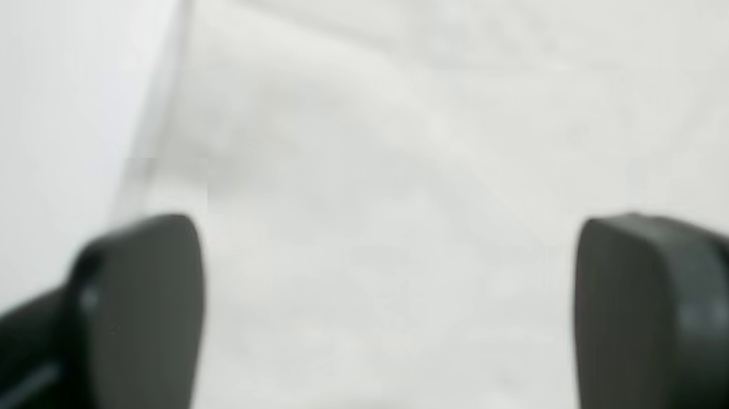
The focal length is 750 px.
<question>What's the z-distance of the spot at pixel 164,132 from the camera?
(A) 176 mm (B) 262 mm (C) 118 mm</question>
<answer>A</answer>
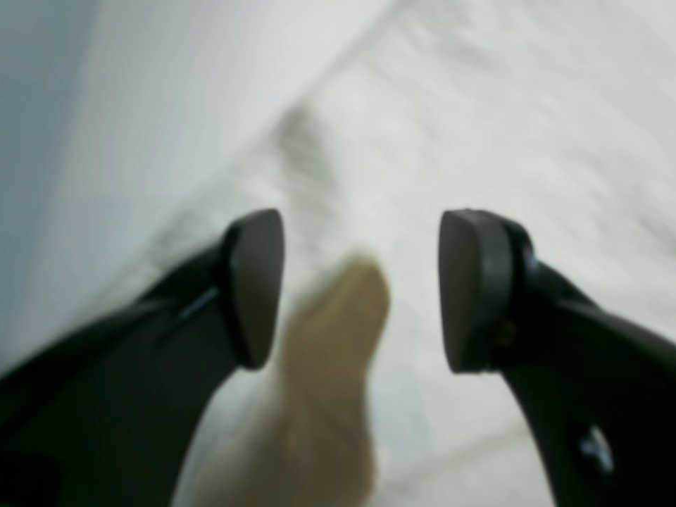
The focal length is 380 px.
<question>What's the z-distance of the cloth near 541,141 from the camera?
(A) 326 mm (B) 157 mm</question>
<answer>B</answer>
